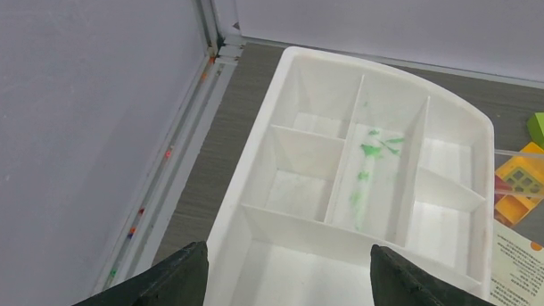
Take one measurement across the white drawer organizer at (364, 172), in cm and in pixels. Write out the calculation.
Physical size ≈ 17.5 cm
Edge pixels: (223, 202), (487, 283)
Size in the image = √((487 - 223)² + (283 - 202)²) = 276 px
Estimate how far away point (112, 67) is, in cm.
46.5
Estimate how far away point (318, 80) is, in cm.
29.5
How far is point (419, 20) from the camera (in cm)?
58.9
